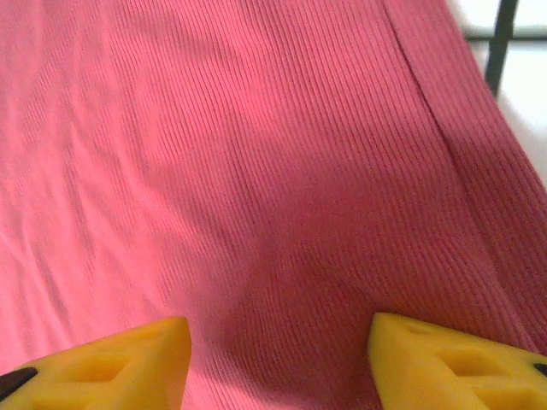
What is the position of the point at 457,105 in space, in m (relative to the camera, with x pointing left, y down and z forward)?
(-0.047, -0.026, 0.086)

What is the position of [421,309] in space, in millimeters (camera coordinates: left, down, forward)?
(-38, 26, 86)

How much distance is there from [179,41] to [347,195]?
8.1cm

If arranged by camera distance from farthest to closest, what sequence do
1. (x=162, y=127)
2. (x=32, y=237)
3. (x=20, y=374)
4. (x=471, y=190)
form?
(x=32, y=237)
(x=162, y=127)
(x=471, y=190)
(x=20, y=374)

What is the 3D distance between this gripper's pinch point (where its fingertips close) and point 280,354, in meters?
0.012

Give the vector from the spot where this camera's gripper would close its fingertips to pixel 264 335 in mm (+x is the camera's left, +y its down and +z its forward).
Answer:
(5, 4, 10)

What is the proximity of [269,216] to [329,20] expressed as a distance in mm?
61

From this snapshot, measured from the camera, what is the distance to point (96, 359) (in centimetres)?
7.1

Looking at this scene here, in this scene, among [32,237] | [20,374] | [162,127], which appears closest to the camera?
[20,374]

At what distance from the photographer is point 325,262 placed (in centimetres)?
9.7

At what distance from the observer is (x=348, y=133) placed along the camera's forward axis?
0.096m

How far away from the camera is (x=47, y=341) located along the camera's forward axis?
0.144 metres

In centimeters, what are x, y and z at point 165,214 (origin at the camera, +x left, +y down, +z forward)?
(3.8, 0.2, 11.8)

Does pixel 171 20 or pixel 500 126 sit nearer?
pixel 500 126

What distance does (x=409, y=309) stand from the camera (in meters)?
0.087

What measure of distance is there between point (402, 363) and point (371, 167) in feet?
0.162

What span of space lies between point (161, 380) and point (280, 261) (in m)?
0.045

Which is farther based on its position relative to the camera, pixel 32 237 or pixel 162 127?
pixel 32 237

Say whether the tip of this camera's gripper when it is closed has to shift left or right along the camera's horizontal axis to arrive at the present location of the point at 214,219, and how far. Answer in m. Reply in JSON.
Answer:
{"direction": "left", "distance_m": 0.021}

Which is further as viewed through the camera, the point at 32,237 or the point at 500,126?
the point at 32,237

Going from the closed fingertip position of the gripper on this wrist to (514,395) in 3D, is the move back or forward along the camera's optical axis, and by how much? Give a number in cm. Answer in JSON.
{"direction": "back", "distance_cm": 3.6}

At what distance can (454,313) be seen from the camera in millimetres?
83

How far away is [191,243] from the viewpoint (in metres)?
0.114

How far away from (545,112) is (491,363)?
0.059 m

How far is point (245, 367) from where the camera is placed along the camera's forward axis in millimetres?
105

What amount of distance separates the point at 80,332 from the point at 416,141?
144 mm

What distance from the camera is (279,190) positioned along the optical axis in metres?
0.104
